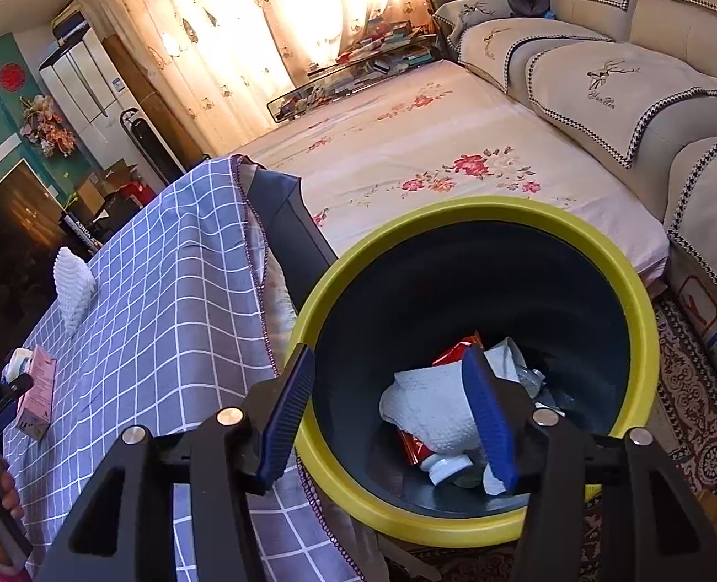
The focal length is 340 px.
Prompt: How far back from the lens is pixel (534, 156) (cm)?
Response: Pixel (534, 156) sits about 93.0 centimeters away.

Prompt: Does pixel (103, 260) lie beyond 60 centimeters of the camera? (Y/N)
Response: N

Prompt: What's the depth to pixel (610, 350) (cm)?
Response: It's roughly 17.5 centimeters from the lens.

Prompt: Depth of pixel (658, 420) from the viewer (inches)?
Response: 20.4 inches, roughly.

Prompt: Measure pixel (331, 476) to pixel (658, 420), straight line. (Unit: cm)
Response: About 82.3 centimeters apart.

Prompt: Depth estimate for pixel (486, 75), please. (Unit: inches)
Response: The camera is 51.5 inches from pixel (486, 75).

